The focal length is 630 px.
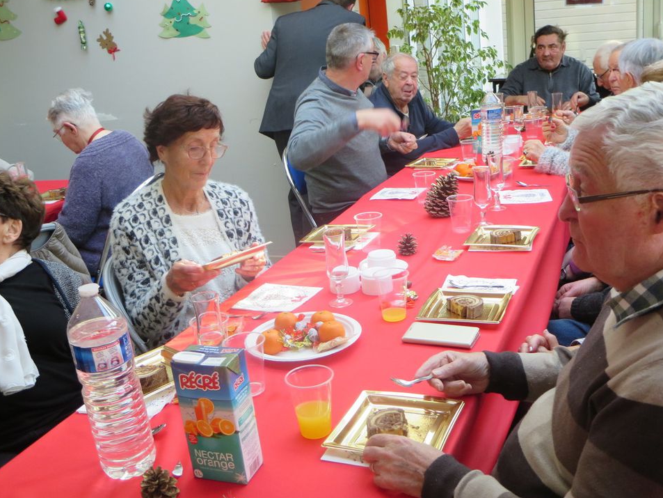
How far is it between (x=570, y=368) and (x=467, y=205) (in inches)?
51.9

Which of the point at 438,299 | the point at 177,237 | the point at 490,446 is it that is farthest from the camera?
the point at 177,237

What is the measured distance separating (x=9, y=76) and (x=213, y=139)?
432 cm

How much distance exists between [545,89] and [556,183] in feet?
10.1

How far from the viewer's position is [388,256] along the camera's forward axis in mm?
2007

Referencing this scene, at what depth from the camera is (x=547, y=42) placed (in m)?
5.61

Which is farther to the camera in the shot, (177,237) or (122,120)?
(122,120)

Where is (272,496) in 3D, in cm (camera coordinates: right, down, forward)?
(-10, 41, 106)

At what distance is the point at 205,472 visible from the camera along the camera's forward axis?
111cm

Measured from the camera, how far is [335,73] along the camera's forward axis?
3491 millimetres

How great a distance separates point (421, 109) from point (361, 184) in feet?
3.99

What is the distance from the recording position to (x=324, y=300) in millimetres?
1912

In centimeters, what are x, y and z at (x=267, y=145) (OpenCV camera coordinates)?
(-50, -82, 495)

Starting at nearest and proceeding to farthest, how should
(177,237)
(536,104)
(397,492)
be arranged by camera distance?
1. (397,492)
2. (177,237)
3. (536,104)

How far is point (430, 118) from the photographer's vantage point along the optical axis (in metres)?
4.64

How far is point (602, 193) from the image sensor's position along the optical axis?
1063 mm

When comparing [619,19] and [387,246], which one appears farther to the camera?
[619,19]

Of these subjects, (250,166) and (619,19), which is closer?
(250,166)

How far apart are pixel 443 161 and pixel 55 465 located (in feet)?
9.81

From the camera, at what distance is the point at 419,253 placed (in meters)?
2.24

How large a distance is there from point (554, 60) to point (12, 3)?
15.7ft

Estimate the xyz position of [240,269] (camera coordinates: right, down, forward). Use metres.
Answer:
(-0.31, 0.07, 2.16)

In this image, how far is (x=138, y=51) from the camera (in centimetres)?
511
